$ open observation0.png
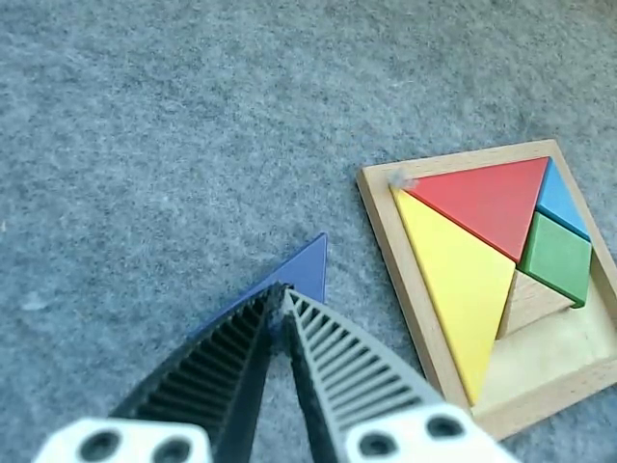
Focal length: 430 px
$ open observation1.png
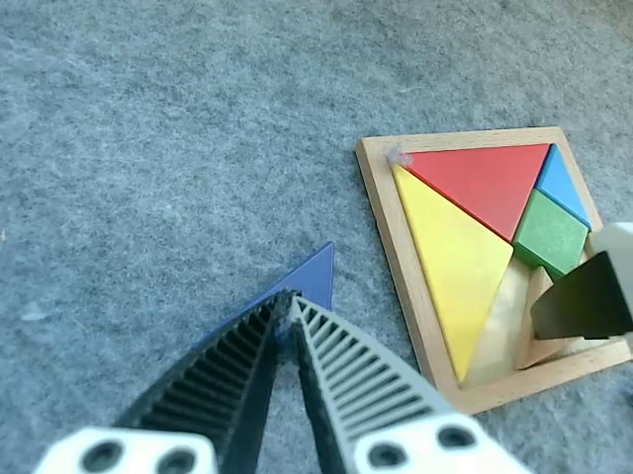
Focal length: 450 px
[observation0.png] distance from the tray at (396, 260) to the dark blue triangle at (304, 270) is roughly four centimetres
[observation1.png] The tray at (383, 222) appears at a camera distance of eighteen centimetres.
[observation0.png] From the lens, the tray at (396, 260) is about eighteen centimetres away.
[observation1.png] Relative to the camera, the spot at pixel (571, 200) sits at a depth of twenty-one centimetres.
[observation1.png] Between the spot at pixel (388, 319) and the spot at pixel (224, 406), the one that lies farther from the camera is the spot at pixel (388, 319).
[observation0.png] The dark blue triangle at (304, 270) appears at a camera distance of sixteen centimetres.
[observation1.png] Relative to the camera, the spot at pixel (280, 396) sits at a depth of fifteen centimetres.
